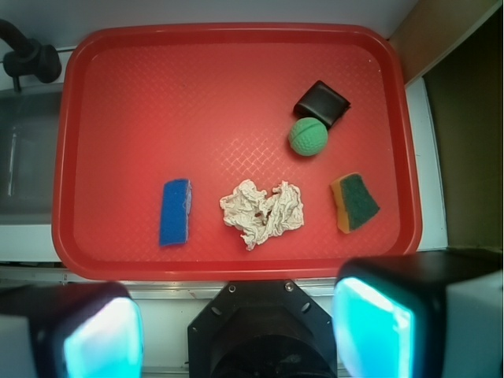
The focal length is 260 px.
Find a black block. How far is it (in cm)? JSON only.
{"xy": [321, 103], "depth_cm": 28.8}
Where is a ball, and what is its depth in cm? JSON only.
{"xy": [308, 136], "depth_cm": 27.1}
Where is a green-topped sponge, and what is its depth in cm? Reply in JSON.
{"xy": [355, 202], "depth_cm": 27.0}
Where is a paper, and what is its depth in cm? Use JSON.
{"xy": [262, 212], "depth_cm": 27.5}
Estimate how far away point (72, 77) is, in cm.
29.4
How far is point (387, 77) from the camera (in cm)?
30.8
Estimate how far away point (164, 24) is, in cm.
30.4
